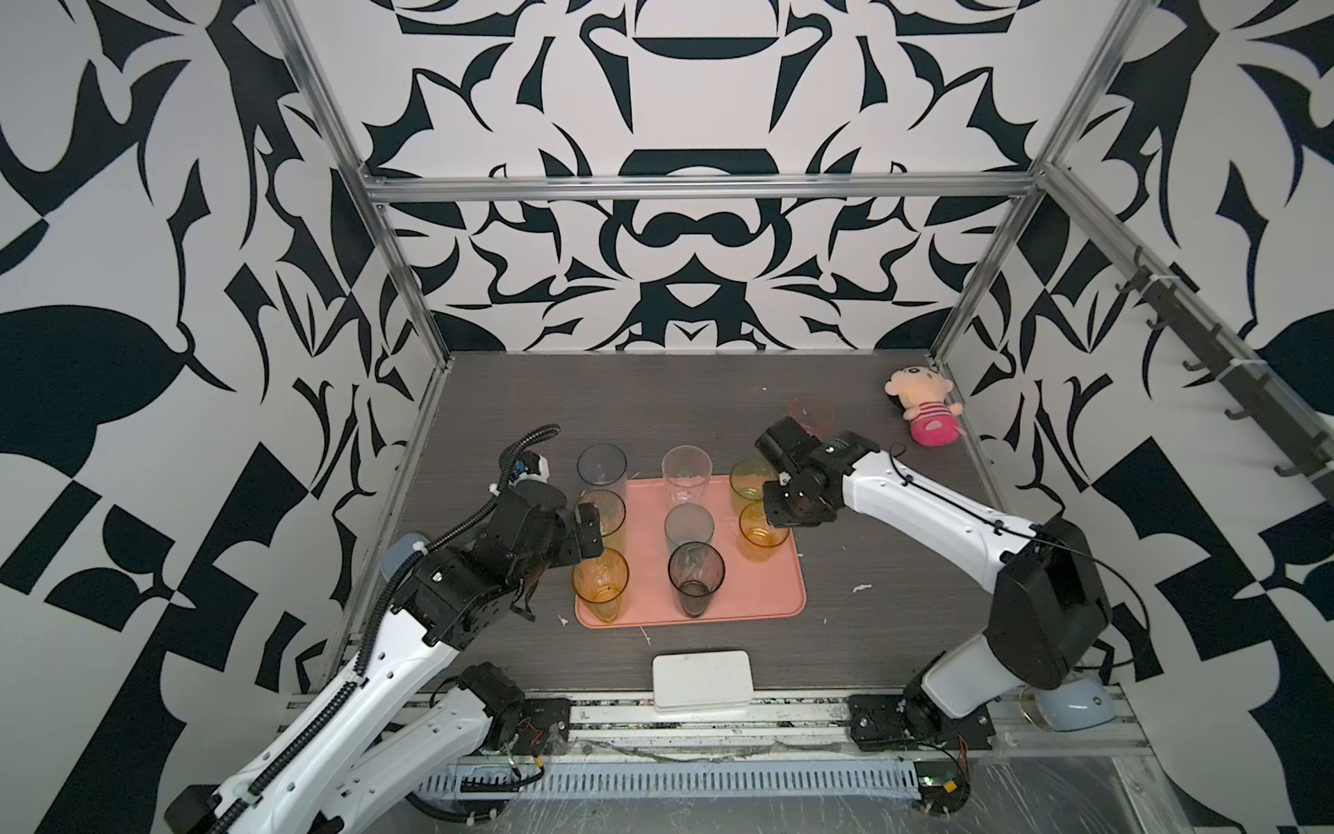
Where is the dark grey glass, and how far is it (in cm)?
(695, 575), 85.9 cm
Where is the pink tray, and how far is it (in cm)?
(688, 559), 79.2 cm
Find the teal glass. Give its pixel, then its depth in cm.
(684, 522), 84.4 cm
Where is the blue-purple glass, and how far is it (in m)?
(601, 465), 0.880 m
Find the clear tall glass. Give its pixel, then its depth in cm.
(684, 468), 88.2 cm
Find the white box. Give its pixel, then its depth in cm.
(687, 680), 75.3 cm
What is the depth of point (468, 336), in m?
1.240
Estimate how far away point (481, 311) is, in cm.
120.1
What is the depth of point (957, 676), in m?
0.595
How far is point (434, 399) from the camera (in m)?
1.211
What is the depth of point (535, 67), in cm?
82.2
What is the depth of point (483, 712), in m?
0.630
